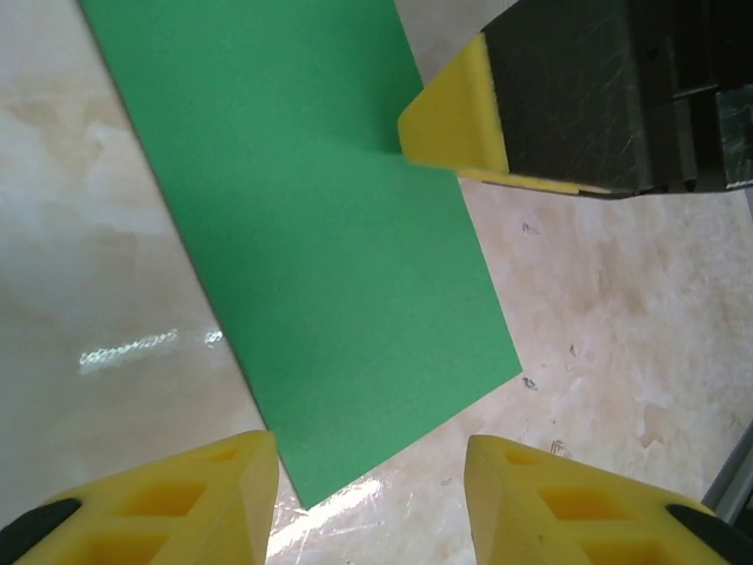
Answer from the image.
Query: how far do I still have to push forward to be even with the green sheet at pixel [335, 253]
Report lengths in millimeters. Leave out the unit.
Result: 79
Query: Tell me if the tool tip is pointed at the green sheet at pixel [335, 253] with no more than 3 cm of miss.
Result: Yes.
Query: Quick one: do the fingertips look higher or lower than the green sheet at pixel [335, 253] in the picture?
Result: Lower.
